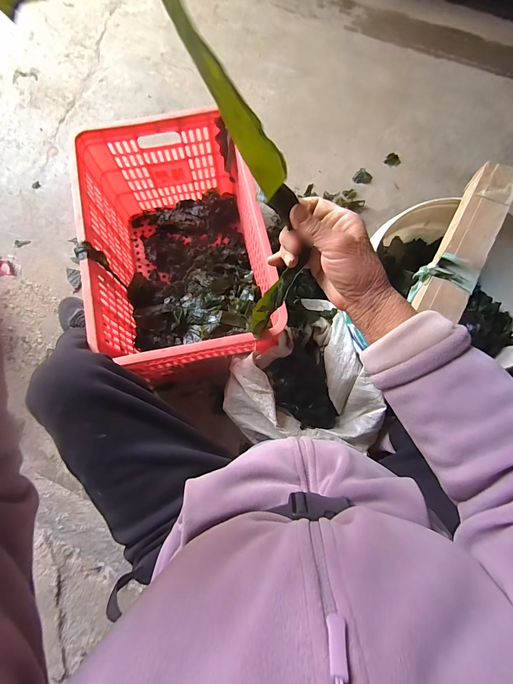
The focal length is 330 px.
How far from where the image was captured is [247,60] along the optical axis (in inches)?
44.19

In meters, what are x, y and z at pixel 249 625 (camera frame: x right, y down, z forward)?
(-0.004, 0.141, 0.165)

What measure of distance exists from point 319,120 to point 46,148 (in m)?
0.860

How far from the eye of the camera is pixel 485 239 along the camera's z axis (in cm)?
50.1

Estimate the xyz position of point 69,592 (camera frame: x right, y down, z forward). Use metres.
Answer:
(-0.302, 0.405, 0.532)

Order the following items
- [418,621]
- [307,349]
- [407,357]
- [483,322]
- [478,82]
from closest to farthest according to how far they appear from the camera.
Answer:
[418,621], [407,357], [483,322], [307,349], [478,82]

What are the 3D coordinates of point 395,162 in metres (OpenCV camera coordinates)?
(0.430, -0.558, 1.015)

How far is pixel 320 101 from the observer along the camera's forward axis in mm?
1074

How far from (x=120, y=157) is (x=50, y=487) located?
76.3 cm

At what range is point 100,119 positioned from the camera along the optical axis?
104.7 cm

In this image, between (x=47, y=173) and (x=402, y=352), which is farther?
(x=47, y=173)

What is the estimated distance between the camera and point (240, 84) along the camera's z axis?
1.080m

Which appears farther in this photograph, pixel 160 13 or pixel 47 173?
pixel 160 13

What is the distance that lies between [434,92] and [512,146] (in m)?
0.304

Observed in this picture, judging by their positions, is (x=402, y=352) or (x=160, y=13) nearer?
(x=402, y=352)

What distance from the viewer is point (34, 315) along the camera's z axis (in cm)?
87.1

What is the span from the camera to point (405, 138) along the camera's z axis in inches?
40.67

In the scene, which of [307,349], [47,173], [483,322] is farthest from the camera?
[47,173]

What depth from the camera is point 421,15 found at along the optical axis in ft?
3.716

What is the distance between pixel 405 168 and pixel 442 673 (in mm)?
1166

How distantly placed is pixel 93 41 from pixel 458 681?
170.5cm

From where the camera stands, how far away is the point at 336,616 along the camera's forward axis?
160 millimetres

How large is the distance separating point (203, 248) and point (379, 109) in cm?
74.8
